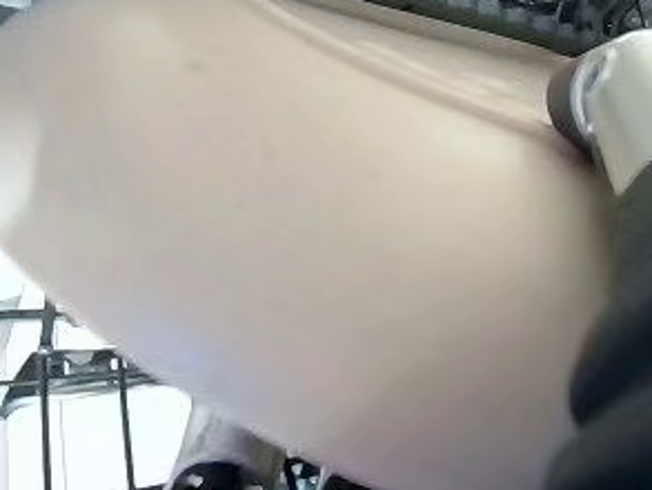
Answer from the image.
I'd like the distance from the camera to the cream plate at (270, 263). 9.0 centimeters.
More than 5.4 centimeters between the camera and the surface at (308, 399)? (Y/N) Y.
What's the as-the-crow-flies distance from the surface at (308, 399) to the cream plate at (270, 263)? 1.8 centimeters.
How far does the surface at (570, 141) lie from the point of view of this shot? 9.1 centimeters.
